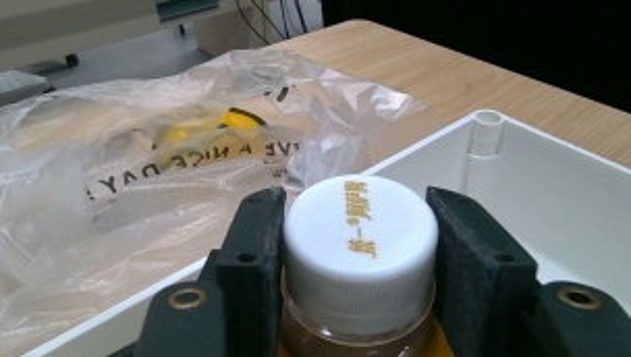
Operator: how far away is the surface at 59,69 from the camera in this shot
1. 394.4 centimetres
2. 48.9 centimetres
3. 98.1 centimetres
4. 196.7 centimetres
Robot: 4.
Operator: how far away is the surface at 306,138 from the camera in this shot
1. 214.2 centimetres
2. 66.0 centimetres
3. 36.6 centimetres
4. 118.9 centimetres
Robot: 3.
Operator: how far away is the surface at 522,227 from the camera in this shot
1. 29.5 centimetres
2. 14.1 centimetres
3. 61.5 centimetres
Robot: 1.
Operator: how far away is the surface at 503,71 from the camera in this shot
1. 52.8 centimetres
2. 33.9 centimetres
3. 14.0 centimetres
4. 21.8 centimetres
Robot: 1.
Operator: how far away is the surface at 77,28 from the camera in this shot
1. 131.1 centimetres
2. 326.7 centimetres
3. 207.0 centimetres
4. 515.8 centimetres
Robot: 1.
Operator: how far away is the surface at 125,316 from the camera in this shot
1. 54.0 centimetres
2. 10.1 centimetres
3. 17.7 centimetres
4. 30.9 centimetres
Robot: 3.
